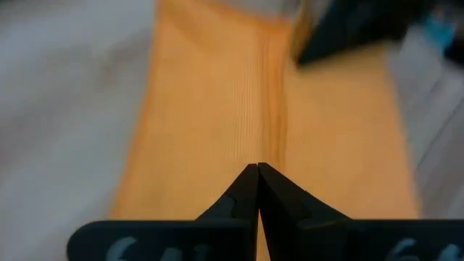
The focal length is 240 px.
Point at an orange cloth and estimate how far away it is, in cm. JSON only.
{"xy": [241, 109], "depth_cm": 17.4}
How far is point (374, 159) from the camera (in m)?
0.169
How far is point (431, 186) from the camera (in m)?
0.172
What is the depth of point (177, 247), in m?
0.035
